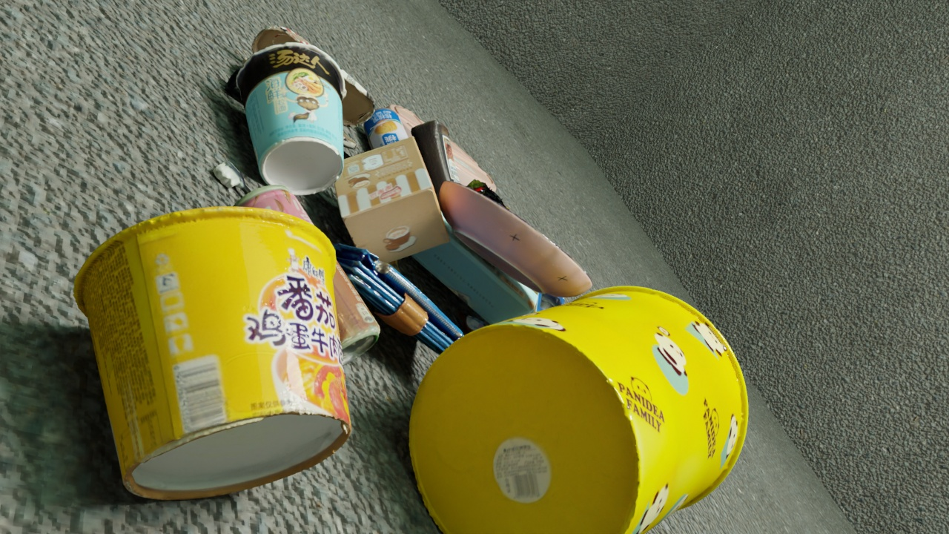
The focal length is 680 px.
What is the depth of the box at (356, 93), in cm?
79.8
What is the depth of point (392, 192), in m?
0.661
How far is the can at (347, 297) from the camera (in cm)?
53.6
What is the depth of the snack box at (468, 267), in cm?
81.2
